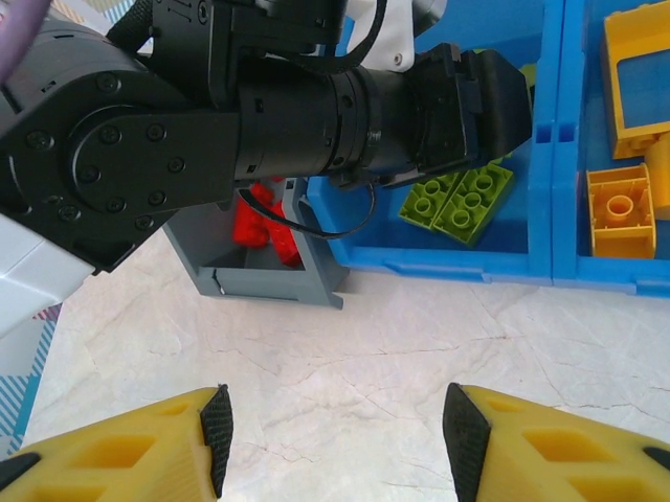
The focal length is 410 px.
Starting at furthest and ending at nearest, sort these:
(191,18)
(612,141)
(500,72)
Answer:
(612,141), (500,72), (191,18)

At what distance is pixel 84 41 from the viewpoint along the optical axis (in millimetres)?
133

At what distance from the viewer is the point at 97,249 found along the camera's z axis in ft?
0.467

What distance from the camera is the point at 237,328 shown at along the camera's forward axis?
0.434m

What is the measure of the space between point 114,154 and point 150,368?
42.5 cm

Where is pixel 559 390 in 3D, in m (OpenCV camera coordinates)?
(0.156, 0.094, 0.278)

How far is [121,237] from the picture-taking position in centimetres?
14.2

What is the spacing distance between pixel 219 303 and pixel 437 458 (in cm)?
27.2

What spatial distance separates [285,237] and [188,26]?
26.3cm

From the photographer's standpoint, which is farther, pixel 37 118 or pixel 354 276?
pixel 354 276

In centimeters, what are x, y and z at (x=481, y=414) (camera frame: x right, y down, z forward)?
(2.7, 2.9, 7.3)

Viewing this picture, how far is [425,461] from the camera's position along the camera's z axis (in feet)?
1.012

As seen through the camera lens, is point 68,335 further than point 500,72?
Yes

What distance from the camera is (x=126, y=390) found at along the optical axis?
0.497 m

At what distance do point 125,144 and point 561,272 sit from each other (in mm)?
235

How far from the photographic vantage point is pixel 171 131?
131 millimetres

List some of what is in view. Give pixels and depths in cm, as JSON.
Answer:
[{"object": "bare table", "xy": [419, 345], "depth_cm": 33.4}]

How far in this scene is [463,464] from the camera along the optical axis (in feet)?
0.266
